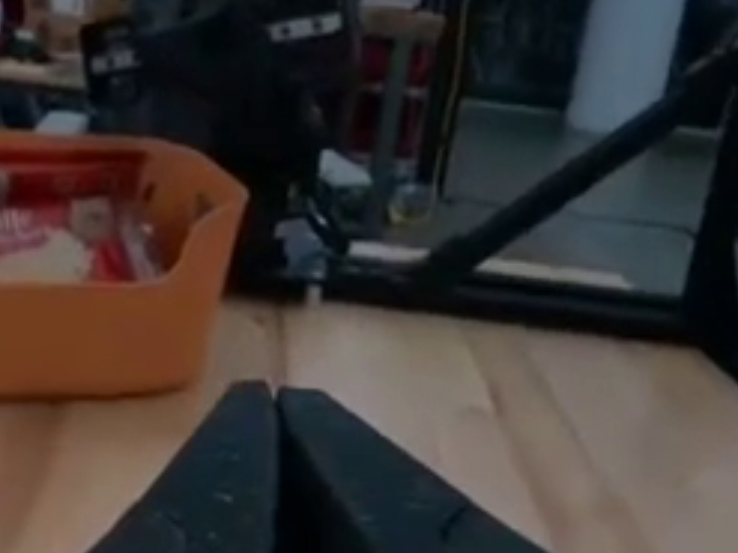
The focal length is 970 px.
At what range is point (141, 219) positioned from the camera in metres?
0.591

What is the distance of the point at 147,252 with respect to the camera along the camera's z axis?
576 mm

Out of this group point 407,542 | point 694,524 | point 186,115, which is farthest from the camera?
point 186,115

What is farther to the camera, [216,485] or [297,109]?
[297,109]

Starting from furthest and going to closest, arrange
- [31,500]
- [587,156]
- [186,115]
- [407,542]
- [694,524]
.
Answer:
[587,156] → [186,115] → [694,524] → [31,500] → [407,542]

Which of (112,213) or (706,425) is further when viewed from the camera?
(706,425)

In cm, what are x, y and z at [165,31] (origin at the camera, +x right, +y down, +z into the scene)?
(-12.1, -14.6, 56.5)

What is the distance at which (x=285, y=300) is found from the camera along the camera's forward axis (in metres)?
0.758

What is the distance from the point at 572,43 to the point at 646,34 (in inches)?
14.37

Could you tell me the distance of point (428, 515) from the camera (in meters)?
0.075

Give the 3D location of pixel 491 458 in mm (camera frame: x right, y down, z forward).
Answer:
(66, 102, 565)

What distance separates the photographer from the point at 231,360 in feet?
2.078

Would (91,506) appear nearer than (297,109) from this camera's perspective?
Yes

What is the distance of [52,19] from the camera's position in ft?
9.320

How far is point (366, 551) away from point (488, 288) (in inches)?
29.40

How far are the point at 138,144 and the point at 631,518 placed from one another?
1.157 ft

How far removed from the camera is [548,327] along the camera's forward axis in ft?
2.631

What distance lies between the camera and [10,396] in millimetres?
514

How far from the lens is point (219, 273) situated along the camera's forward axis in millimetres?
553

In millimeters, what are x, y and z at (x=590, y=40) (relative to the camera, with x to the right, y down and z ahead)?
(1095, -1204, 5181)

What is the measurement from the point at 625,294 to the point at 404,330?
0.711 feet

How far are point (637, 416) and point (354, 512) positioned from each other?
2.010ft
